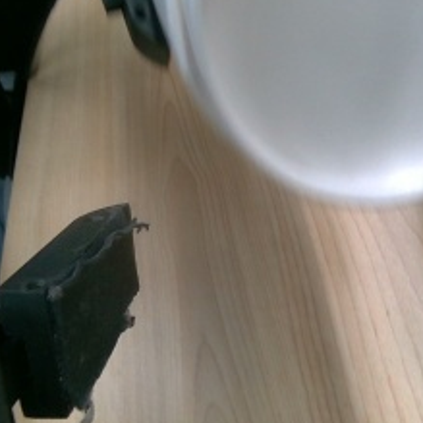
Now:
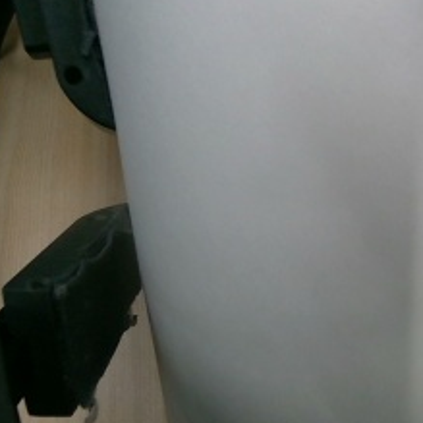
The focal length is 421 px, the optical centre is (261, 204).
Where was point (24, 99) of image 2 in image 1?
[52, 120]
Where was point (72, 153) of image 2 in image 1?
[96, 166]
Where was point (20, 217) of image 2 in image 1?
[52, 223]
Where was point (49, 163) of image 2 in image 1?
[76, 175]
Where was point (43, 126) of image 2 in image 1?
[69, 143]
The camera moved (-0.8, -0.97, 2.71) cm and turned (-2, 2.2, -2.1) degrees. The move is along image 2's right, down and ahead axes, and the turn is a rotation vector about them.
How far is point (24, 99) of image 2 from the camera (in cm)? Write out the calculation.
Match in image 1: (52, 120)
Lens distortion: small
With the camera's turn undone = (52, 120) rotated by (2, -2.2, 2.1) degrees = (33, 95)
Parallax in x = 33 - 24 = 9 px, too small to triangulate
Estimated depth ≈ 29.7 cm
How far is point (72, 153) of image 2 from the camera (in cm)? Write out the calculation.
Match in image 1: (96, 166)
Lens distortion: small
With the camera's turn undone = (96, 166) rotated by (2, -2.2, 2.1) degrees = (78, 144)
Parallax in y = 144 - 153 = -9 px, too small to triangulate
Estimated depth ≈ 26.4 cm
